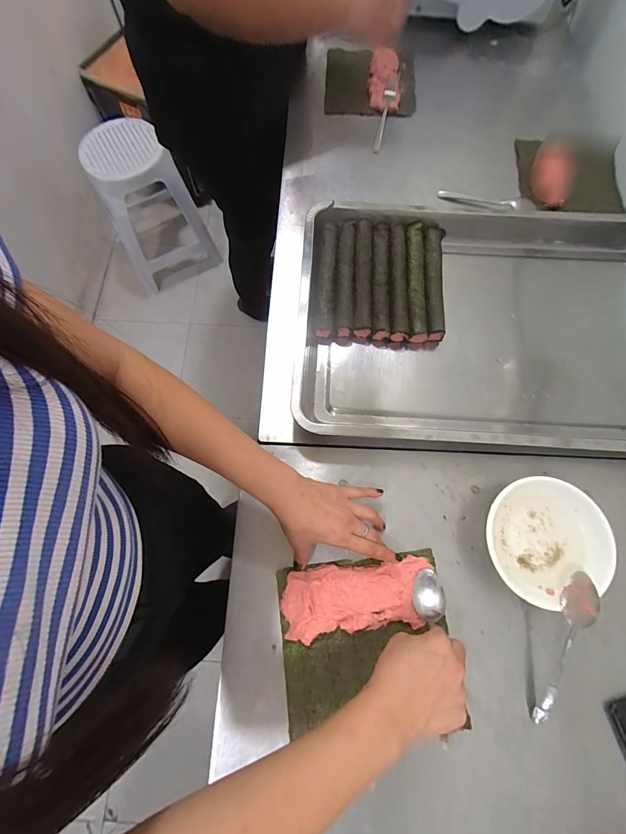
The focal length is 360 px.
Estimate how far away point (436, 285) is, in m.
0.55
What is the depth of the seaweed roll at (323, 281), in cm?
56.1
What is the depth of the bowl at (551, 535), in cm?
44.0
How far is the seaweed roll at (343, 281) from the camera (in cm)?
55.7
